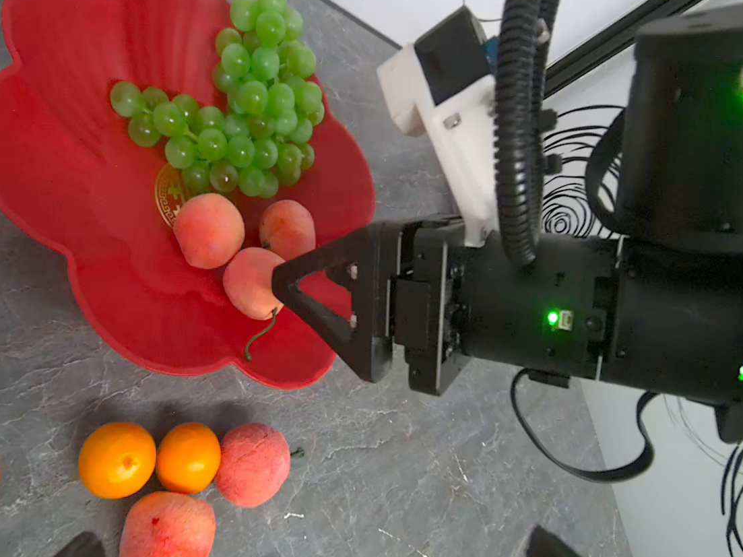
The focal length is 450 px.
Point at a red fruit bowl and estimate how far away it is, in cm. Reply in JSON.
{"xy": [95, 29], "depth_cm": 25.4}
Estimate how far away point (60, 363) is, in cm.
22.4
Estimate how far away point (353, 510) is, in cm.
31.6
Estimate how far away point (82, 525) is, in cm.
21.1
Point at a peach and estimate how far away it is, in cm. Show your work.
Location: (167, 541)
Edges: (121, 536), (209, 553)
Apparent span = sqrt((209 - 121)^2 + (553 - 536)^2) = 90 px
Physical span: about 4.0 cm
Depth = focal length * physical span / apparent span = 450 * 4.0 / 90 = 20.0 cm
